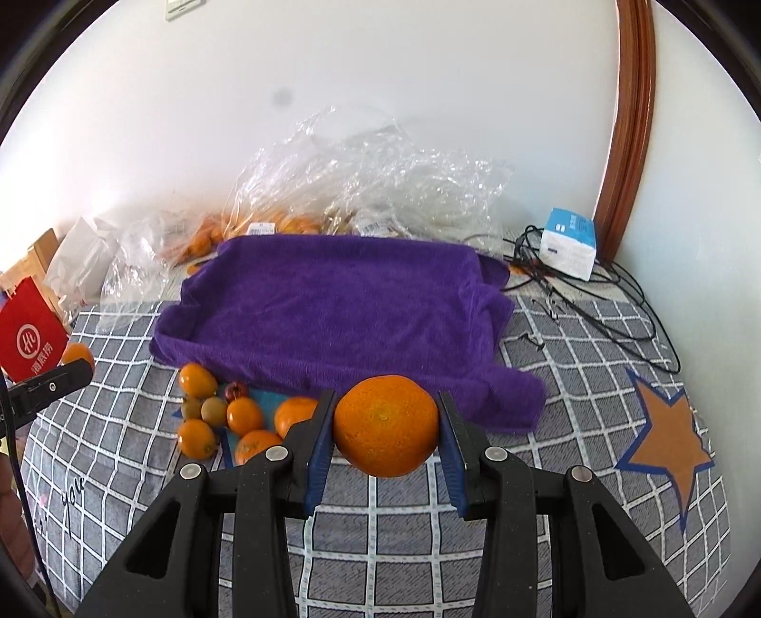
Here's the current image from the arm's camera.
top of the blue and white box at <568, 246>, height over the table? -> 2.0 inches
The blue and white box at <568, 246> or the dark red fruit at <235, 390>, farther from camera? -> the blue and white box
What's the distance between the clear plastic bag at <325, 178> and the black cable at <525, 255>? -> 12.6 inches
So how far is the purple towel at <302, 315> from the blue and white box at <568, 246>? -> 14.5 inches
